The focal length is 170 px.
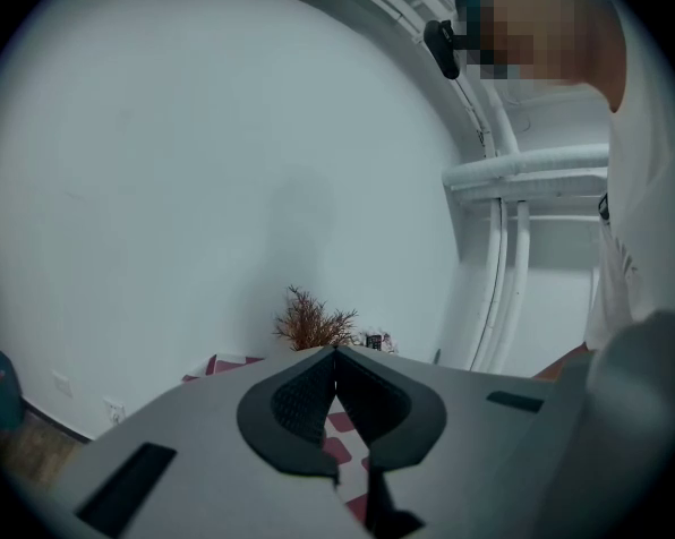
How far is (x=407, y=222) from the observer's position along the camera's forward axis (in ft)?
2.72

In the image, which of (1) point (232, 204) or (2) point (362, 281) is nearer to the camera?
(1) point (232, 204)

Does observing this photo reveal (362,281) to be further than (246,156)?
Yes

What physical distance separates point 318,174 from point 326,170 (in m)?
0.04

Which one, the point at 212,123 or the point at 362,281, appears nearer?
the point at 212,123

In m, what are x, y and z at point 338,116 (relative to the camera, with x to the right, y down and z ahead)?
(0.005, -0.626, 0.556)

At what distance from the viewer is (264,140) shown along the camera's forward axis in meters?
0.43

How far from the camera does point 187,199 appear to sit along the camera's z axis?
348 millimetres

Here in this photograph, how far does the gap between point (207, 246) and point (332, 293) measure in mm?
432

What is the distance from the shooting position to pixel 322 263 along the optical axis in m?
0.59

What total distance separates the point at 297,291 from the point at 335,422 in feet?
1.28

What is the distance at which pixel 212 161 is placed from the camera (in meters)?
0.37

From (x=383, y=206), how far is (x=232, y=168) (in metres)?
0.60

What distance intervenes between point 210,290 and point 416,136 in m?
1.29

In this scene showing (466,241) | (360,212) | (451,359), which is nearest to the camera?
(360,212)

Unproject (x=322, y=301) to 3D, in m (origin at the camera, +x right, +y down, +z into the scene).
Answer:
(-0.055, 0.116, 0.606)

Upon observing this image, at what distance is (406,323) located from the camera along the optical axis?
0.91 meters

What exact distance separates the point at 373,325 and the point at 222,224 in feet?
2.30

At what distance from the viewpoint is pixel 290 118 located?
46.3 cm

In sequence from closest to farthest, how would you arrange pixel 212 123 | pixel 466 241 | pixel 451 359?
pixel 212 123 → pixel 451 359 → pixel 466 241

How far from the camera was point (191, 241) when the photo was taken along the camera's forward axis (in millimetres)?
371

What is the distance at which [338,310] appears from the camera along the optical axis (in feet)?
2.11

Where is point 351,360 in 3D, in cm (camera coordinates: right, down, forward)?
(0.8, 5.3, 9.3)
